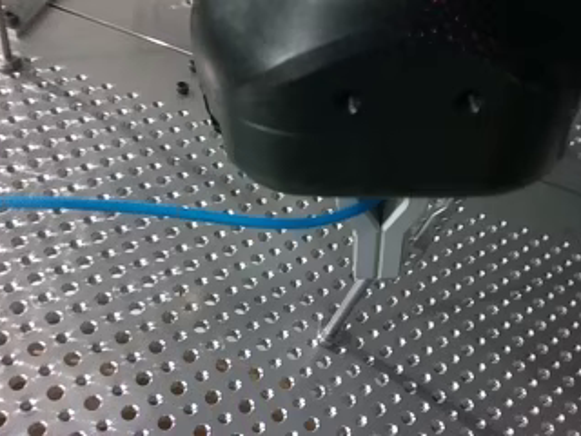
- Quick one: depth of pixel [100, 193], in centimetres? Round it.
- 38 centimetres.
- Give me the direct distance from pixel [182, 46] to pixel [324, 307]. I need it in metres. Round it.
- 0.27 metres.
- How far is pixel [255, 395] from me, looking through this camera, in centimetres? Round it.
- 33 centimetres.
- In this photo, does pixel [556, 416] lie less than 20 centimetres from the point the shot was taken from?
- No.
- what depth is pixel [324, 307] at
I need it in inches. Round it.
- 15 inches.
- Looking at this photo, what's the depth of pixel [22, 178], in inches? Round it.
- 15 inches.
